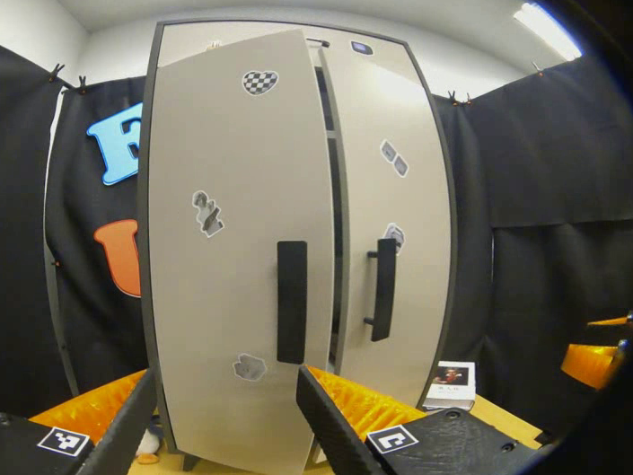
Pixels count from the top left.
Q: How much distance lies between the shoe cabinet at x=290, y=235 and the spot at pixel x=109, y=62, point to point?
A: 200.8 centimetres.
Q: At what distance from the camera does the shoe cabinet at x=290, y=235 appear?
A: 30.9 centimetres.
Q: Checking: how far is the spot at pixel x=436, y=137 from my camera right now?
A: 44.8 centimetres.
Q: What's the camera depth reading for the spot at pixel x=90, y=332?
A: 89.7 centimetres.
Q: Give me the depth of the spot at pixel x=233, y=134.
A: 32.6 centimetres.
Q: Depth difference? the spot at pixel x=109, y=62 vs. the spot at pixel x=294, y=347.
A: 88.1 centimetres.
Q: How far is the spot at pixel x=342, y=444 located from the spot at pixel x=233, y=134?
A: 35.6 centimetres.
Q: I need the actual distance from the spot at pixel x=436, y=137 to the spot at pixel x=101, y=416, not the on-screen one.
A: 55.7 centimetres.
